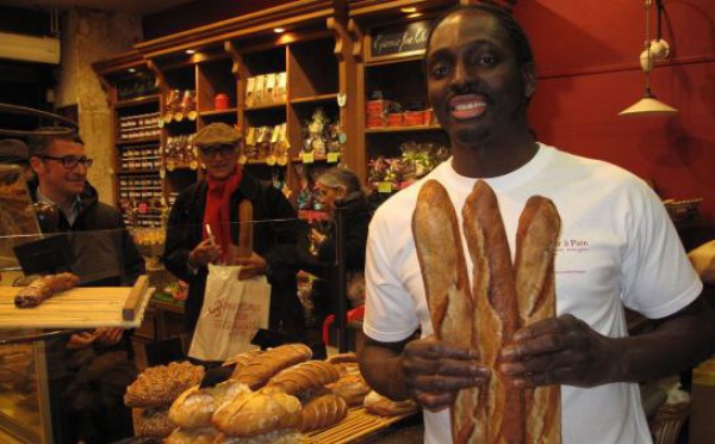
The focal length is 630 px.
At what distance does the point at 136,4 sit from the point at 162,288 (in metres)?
4.98

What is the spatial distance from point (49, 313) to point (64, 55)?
557 centimetres

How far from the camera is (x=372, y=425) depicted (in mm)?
1534

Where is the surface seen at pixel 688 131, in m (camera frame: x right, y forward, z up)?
(1.70, 3.21, 0.46)

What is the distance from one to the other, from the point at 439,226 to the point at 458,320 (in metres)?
0.16

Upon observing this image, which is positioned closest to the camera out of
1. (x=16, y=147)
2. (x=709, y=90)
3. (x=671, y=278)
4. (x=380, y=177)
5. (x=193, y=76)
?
(x=671, y=278)

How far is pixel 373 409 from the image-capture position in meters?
1.58

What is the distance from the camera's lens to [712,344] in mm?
1057

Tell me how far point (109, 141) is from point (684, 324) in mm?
6034

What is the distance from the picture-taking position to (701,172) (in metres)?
3.19

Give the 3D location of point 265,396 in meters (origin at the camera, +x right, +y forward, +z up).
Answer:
(-0.20, 1.38, -0.38)

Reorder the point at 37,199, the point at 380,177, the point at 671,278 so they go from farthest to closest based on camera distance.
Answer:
the point at 380,177 > the point at 37,199 > the point at 671,278

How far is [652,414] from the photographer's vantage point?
2260 millimetres

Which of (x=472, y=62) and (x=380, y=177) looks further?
(x=380, y=177)

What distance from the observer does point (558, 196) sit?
3.42 feet

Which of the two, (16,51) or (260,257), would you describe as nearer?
(260,257)

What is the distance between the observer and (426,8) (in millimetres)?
3473

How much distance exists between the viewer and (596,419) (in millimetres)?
1009

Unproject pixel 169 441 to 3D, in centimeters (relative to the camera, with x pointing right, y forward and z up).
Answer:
(-42, 140, -49)

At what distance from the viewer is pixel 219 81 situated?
502 cm

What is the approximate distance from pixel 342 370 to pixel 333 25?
2.48 meters

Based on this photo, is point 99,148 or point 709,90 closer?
point 709,90

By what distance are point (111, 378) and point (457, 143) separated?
1202mm
